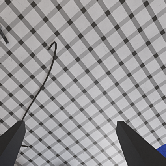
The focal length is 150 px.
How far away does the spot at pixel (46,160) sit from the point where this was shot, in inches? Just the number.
17.8

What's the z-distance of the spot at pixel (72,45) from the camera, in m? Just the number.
0.352

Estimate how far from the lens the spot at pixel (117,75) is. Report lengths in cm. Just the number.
38.8

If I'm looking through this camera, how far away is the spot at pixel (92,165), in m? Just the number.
0.477

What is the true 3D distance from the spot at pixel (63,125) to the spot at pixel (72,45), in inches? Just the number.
8.6

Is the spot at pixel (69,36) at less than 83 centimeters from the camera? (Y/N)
Y

